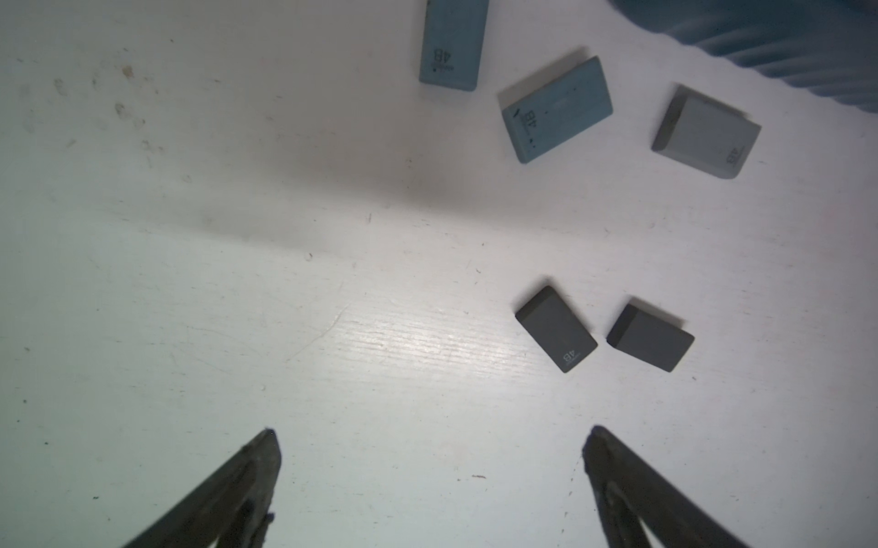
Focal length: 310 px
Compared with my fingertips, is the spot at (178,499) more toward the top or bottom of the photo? The spot at (178,499) is closer to the bottom edge than the fingertips.
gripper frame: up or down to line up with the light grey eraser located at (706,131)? In the gripper frame, pointing straight at the light grey eraser located at (706,131) requires the gripper to move up.
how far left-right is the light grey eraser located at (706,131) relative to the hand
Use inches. 5.1 inches right to line up with the light grey eraser located at (706,131).
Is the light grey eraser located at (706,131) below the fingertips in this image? No.
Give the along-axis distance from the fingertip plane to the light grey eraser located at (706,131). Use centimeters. Approximately 9.6 centimeters.
